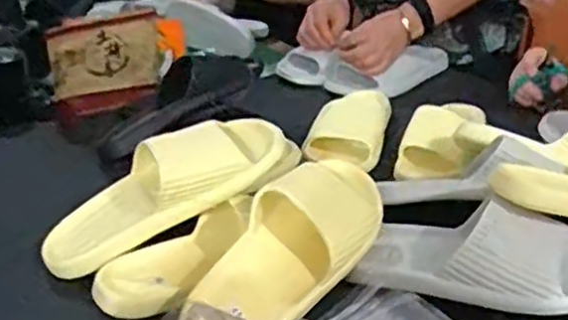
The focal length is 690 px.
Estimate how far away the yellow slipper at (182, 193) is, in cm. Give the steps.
Edges: (41, 254), (282, 131)
True size across the view ≈ 27.6 cm
Apparent size = √((282 - 41)² + (254 - 131)²) = 271 px
Depth = focal length · true size / apparent size = 690 · 27.6 / 271 = 70.3 cm
